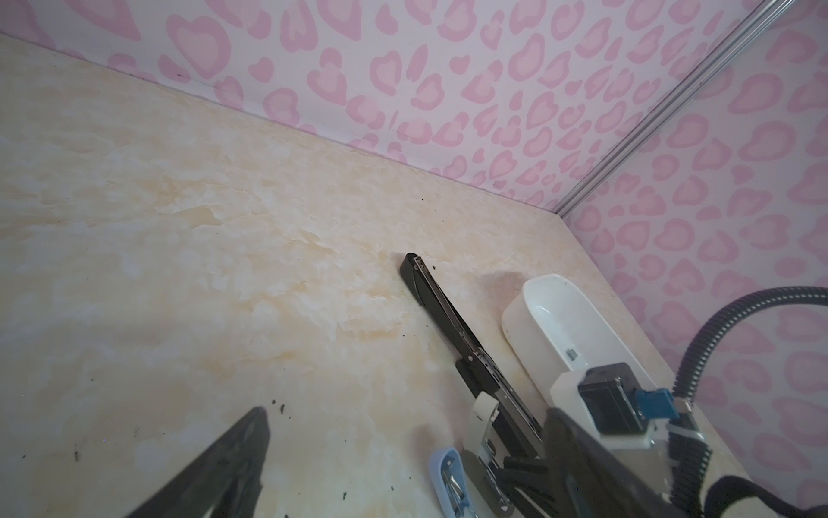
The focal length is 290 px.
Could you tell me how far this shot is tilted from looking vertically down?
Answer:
51°
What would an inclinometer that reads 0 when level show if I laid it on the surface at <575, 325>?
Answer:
84°
